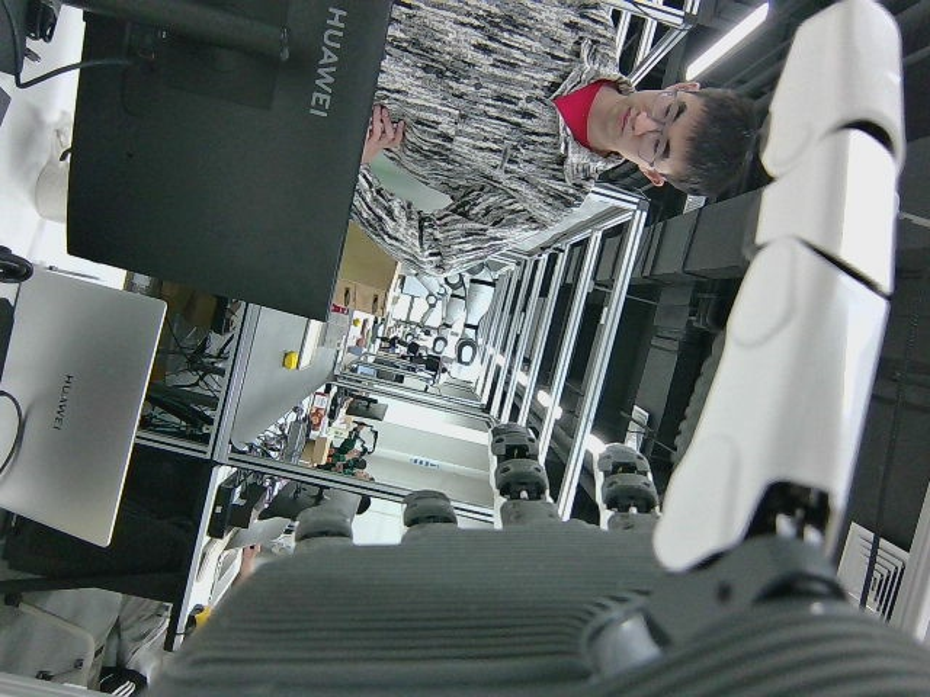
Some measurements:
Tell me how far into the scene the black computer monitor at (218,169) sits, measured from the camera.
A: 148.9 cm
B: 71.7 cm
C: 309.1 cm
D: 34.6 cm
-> B
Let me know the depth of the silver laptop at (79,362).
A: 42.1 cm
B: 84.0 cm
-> B
